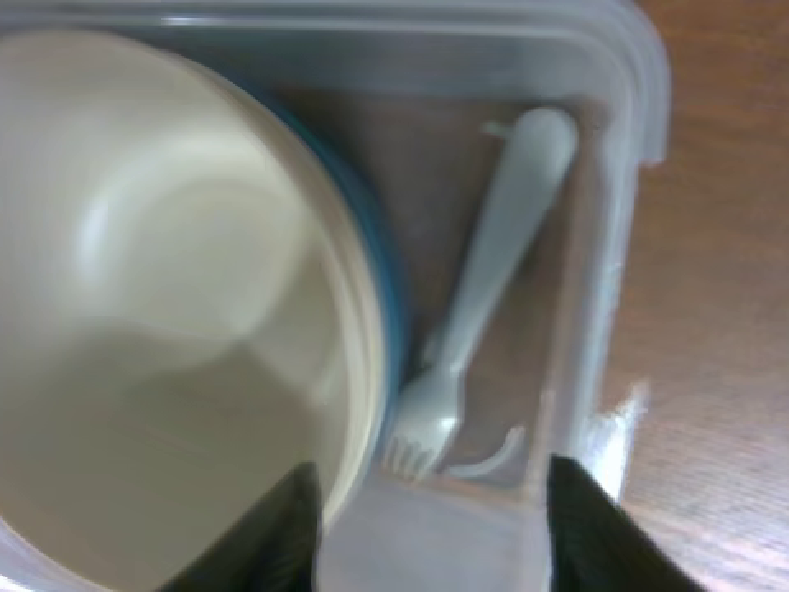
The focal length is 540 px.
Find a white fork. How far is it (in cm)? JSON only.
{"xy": [543, 138], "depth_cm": 18.7}
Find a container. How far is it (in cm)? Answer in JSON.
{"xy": [400, 74], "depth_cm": 20.0}
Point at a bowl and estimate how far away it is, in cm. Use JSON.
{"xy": [140, 318], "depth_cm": 22.2}
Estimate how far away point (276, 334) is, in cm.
21.3
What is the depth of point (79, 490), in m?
0.183
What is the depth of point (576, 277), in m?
0.200
